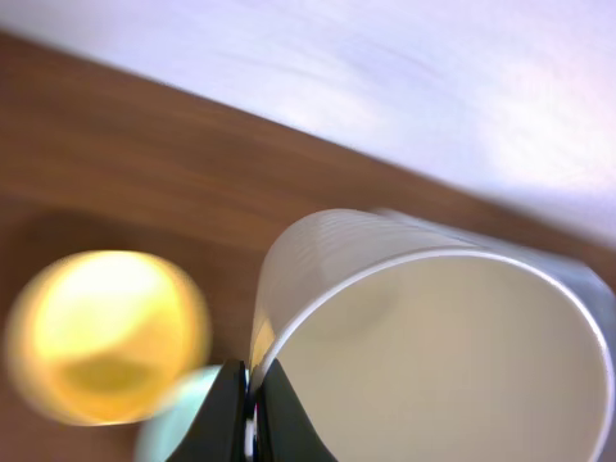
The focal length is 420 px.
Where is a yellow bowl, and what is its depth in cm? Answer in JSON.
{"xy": [107, 329], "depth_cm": 33.6}
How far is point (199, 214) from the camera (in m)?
0.398
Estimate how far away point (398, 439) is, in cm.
13.5
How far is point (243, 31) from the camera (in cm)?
34.2
